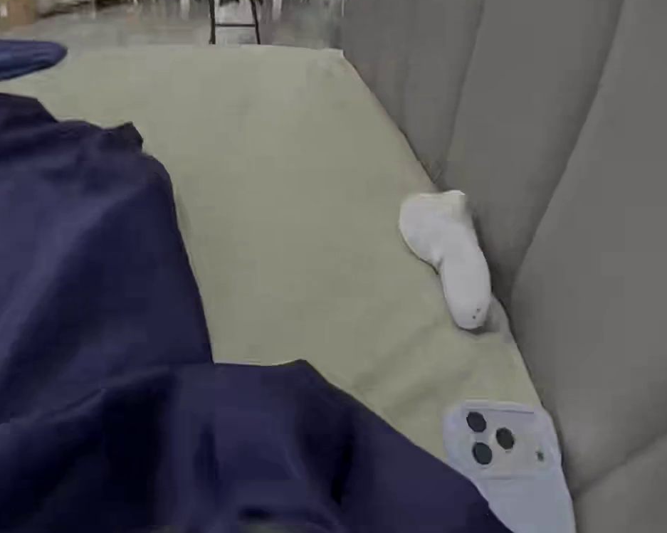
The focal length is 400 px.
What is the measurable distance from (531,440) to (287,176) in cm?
30.3

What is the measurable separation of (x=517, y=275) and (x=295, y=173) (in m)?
0.223

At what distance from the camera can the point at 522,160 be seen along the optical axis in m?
0.294

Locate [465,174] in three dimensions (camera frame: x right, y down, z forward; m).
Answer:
(0.128, -0.089, 0.381)

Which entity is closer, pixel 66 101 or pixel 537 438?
pixel 537 438

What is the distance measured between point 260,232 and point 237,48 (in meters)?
0.687

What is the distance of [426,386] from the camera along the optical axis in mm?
247

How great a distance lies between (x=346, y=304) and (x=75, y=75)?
698 mm

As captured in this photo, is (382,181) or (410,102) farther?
(410,102)

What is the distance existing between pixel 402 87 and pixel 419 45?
2.95 inches

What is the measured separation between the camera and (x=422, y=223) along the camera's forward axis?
33.6 centimetres

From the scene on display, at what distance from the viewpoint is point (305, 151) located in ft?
1.451

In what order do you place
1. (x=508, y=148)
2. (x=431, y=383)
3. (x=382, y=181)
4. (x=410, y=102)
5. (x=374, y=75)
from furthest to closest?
(x=374, y=75)
(x=410, y=102)
(x=382, y=181)
(x=508, y=148)
(x=431, y=383)

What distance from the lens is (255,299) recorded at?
266mm

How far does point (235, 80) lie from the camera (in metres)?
0.611

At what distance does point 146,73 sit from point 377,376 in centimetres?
64.5

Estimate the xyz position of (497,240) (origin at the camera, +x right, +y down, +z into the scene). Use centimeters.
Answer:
(13.6, -2.5, 32.6)

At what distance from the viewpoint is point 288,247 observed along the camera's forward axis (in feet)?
1.024

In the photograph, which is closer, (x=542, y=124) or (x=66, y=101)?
(x=542, y=124)

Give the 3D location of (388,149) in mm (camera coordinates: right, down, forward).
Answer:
(71, -141, 490)

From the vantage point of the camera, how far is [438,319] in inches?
11.42

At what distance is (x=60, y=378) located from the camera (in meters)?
0.178

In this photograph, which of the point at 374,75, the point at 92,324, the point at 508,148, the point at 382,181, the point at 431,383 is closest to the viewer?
the point at 92,324
